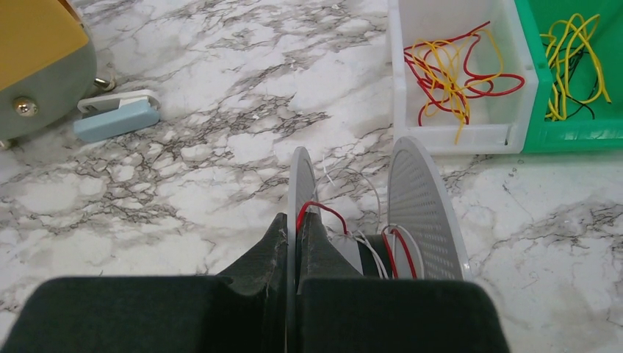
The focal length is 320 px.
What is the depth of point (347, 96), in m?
0.39
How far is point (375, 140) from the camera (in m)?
0.36
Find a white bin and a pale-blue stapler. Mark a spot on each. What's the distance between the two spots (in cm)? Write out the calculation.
White bin: at (429, 20), depth ≈ 36.5 cm
Pale-blue stapler: at (122, 113), depth ≈ 38.6 cm
Offset in the image plane ≈ 38.2 cm
Depth offset = 38.6 - 36.5 = 2.1 cm
Total distance = √(offset in the image plane² + depth offset²) = √(38.2² + 2.1²) = 38.3 cm
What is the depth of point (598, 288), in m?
0.27
